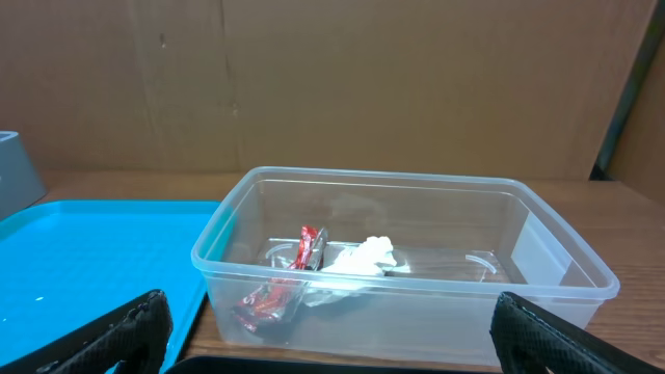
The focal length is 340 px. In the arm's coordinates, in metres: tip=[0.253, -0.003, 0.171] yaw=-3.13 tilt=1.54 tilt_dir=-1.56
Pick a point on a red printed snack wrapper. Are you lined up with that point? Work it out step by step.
Red printed snack wrapper: pixel (266, 308)
Spot straight below the gripper: below the picture
Error right in the picture ≈ -0.050 m
Error up in the picture ≈ 0.129 m
Picture right, in the arm's axes = (cos(yaw), sin(yaw)) = (cos(-3.13), sin(-3.13)) = (-1.000, -0.012)
Picture up, in the arm's axes = (-sin(yaw), cos(yaw)) = (0.012, -1.000)
Move = error right × picture right + error up × picture up = -0.050 × (-1.000, -0.012) + 0.129 × (0.012, -1.000) = (0.052, -0.128) m
Goal = tip + move = (0.253, -0.003) + (0.052, -0.128) = (0.305, -0.131) m
Distance to move = √(0.052² + (-0.128)²) = 0.138 m
Lined up (within 0.02 m)? 0.138 ≥ 0.02, so no
